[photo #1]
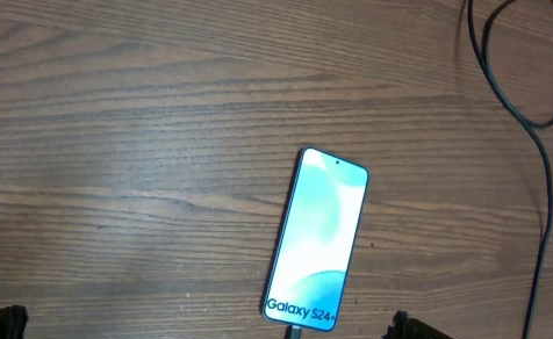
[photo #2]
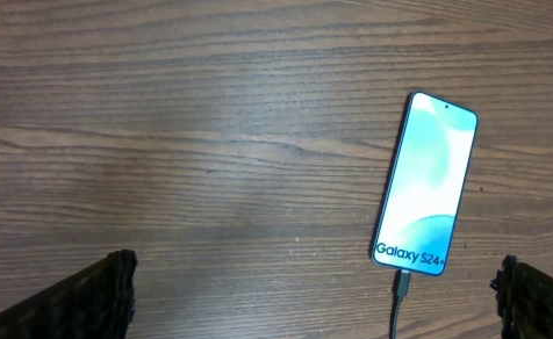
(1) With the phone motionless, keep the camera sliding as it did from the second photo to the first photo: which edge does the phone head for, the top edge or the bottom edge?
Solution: the bottom edge
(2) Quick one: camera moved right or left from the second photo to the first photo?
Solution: right
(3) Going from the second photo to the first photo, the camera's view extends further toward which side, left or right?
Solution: right
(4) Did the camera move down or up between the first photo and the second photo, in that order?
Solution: down
